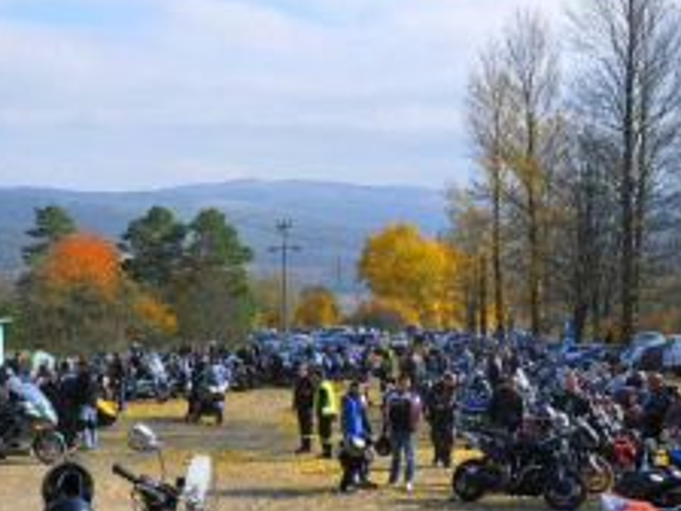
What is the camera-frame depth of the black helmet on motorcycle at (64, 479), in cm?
505.9
